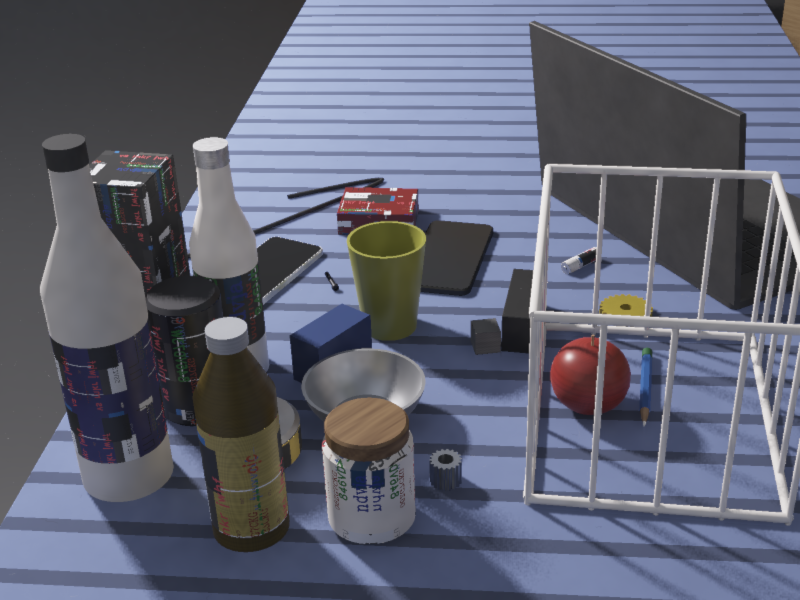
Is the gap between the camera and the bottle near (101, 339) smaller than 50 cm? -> No
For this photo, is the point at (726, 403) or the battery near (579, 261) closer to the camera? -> The point at (726, 403)
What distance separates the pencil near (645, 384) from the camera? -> 103.5 cm
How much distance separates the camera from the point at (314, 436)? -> 99.9 cm
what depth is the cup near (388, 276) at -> 108.1 cm
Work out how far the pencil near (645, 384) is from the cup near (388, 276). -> 25.9 cm
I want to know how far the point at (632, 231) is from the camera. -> 126.6 cm
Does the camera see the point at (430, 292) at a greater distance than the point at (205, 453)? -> Yes
